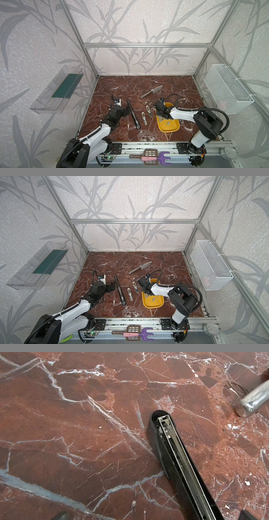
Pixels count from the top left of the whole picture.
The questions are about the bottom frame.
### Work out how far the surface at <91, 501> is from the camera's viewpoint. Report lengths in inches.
approx. 6.6 inches

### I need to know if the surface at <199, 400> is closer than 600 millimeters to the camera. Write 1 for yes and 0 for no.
1

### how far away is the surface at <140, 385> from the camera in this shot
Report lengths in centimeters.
approx. 23.0 centimeters

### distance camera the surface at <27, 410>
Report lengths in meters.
approx. 0.194 meters

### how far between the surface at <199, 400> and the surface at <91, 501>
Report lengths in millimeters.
approx. 182 millimeters

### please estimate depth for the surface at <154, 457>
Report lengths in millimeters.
approx. 192 millimeters

